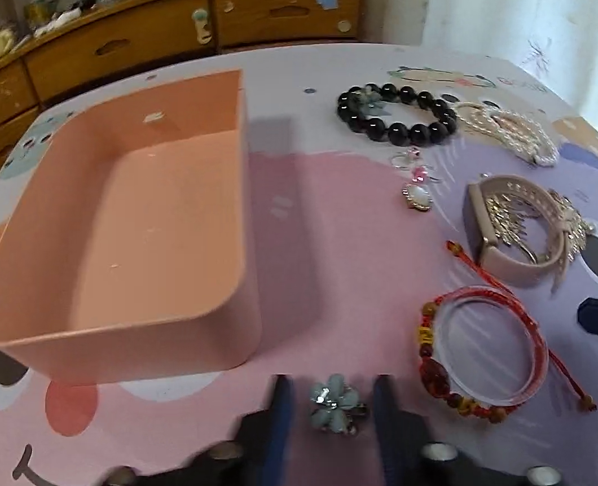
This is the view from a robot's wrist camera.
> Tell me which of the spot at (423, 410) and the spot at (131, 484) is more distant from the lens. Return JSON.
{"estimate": "spot at (423, 410)"}
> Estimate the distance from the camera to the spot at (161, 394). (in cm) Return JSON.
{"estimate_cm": 13}
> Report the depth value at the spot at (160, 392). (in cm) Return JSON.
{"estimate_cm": 13}
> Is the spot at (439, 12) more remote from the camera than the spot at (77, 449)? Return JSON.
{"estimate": true}
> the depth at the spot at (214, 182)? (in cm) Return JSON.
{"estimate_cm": 20}
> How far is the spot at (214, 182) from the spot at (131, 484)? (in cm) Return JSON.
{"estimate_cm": 17}
